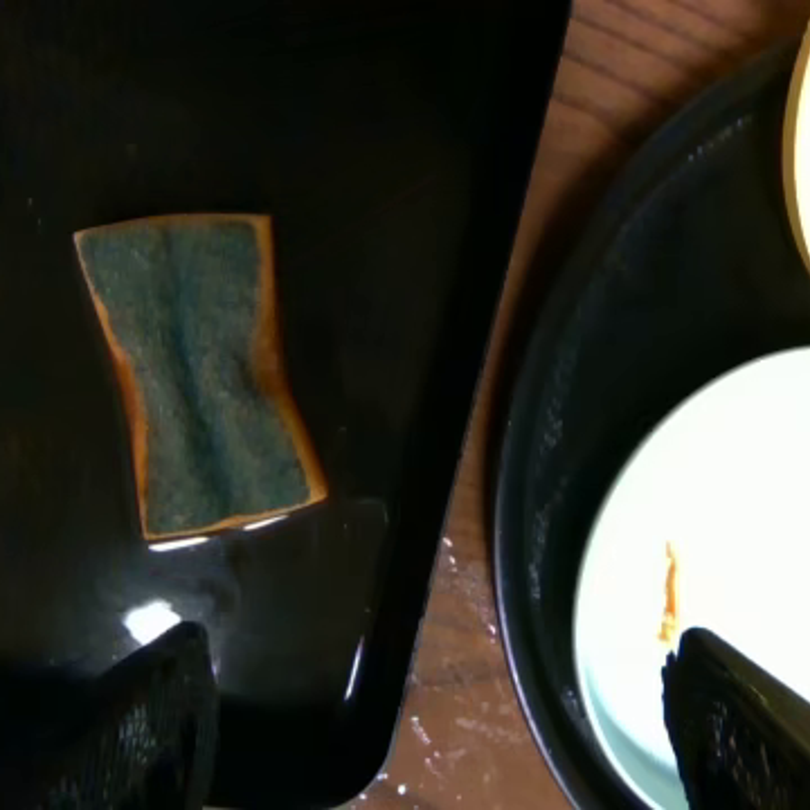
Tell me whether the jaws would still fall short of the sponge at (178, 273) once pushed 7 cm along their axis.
yes

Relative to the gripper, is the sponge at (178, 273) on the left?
yes

